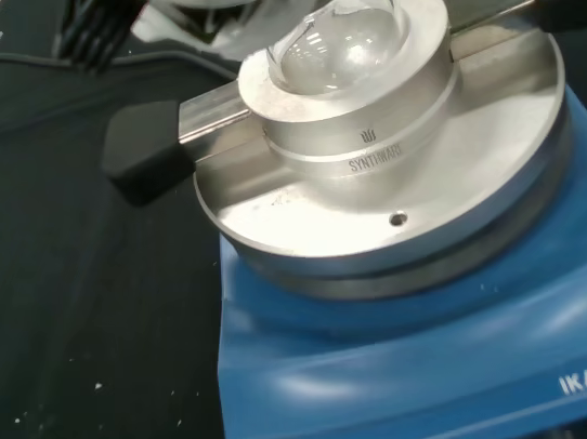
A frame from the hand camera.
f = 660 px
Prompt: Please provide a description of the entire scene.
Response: A blue laboratory apparatus stands on a dark surface and supports a round, silver metal holder marked with the name SYNTHWARE. A clear, rounded glass vessel sits in the centre of the holder, and handles with black ends extend from its sides. Blurred dark and pale parts, possibly belonging to a gripper, appear at the upper left.

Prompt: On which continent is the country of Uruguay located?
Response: Uruguay is located in South America.

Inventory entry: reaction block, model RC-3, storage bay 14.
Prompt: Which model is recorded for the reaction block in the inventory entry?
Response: The recorded model is RC-3.

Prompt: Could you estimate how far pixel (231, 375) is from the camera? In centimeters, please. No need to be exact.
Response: 23 cm.

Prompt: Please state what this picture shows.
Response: The picture shows a rounded glass vessel seated in a silver metal holder with black-ended handles, resting on a blue piece of laboratory equipment.

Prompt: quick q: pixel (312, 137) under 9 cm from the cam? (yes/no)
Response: No.

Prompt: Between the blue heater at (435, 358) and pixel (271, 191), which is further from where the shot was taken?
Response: Pixel (271, 191).

